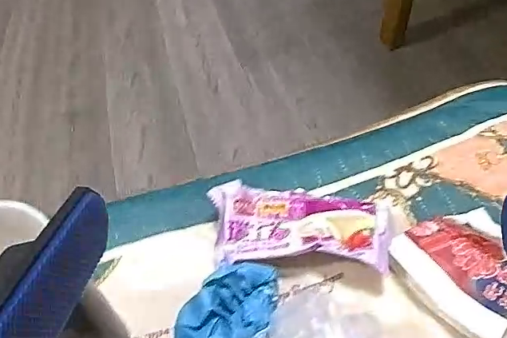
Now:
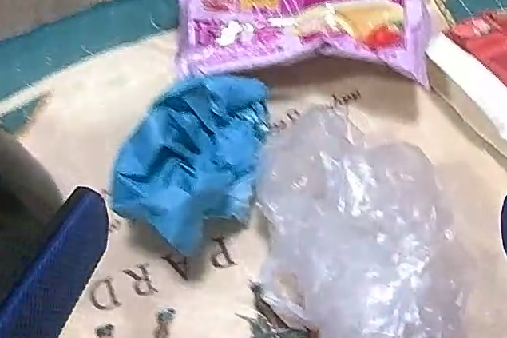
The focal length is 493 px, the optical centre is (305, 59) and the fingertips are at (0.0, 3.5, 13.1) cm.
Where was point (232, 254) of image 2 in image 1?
out of view
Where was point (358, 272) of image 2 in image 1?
out of view
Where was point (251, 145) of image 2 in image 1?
[267, 309]
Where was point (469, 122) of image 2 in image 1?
[417, 295]
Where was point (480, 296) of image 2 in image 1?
out of view
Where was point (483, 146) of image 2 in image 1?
[426, 311]
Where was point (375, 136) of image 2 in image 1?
[349, 306]
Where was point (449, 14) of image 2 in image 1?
[411, 215]
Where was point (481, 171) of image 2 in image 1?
[423, 329]
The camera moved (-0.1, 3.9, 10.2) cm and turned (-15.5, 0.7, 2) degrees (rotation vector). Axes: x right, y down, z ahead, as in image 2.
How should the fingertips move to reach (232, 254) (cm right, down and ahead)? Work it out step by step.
Match in image 1: out of view, so can't triangulate
Estimated depth ≈ 18.2 cm
Right of the camera ≈ -2.9 cm
Down from the camera ≈ 7.7 cm
From the fingertips = (right, down, depth) - fingertips = (-2.9, 7.7, 18.2) - (0.0, 3.5, 13.1) = (-2.9, 4.2, 5.1) cm
Between the fingers? no
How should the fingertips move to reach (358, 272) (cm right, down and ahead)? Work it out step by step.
Match in image 1: out of view, so can't triangulate
Estimated depth ≈ 13.9 cm
Right of the camera ≈ 1.6 cm
Down from the camera ≈ 6.5 cm
From the fingertips = (right, down, depth) - fingertips = (1.6, 6.5, 13.9) - (0.0, 3.5, 13.1) = (1.6, 3.0, 0.8) cm
Between the fingers? no
